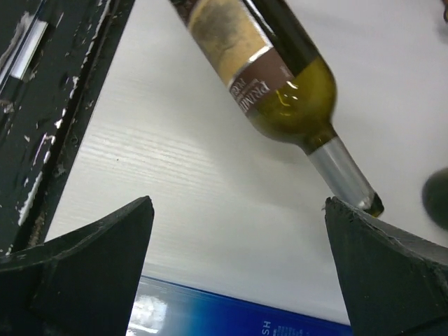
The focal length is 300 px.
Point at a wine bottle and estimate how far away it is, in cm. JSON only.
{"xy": [248, 33], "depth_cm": 20.7}
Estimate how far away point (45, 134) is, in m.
0.276
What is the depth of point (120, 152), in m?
0.287
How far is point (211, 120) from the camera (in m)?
0.317
